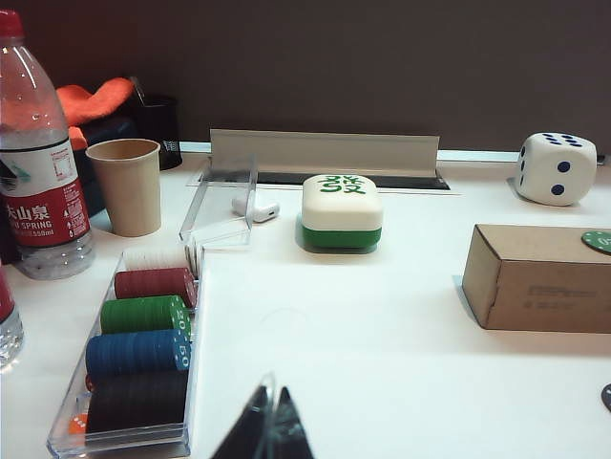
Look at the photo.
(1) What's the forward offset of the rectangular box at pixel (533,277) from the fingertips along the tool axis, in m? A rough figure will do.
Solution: Roughly 0.22 metres ahead of the tips.
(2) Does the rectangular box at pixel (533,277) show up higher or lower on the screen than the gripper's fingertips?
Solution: The rectangular box at pixel (533,277) is higher in the image.
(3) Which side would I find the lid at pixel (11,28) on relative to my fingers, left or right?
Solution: Left for the lid at pixel (11,28).
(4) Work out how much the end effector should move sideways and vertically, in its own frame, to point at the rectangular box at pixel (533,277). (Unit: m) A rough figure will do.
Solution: It's 0.18 metres right and 0.12 metres down in the gripper's frame.
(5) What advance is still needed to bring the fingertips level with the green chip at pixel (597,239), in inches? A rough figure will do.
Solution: About 10 inches along the axis.
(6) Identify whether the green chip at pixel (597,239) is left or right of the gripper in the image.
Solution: Going by the photo, right.
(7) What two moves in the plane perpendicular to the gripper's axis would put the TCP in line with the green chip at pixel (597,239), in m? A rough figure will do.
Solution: The alignment correction needed for the green chip at pixel (597,239) in the end effector's frame is 0.24 metres right and 0.10 metres down.
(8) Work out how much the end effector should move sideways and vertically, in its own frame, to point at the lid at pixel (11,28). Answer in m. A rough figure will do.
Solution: To line the gripper up with the lid at pixel (11,28) in its own frame, it should move 0.23 metres left and 0.05 metres up.
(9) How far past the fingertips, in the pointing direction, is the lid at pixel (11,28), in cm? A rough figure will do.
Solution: The lid at pixel (11,28): 30 centimetres.
